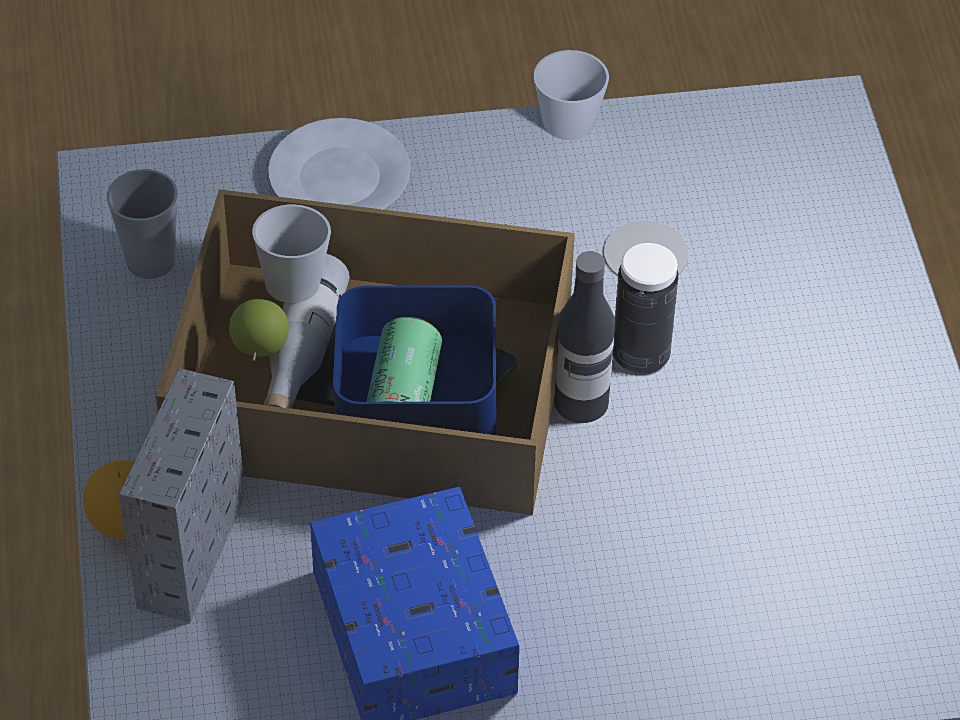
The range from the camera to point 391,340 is 2.82 meters.
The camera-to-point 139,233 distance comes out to 2.94 meters.
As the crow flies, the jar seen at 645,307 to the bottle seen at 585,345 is 0.10 meters.
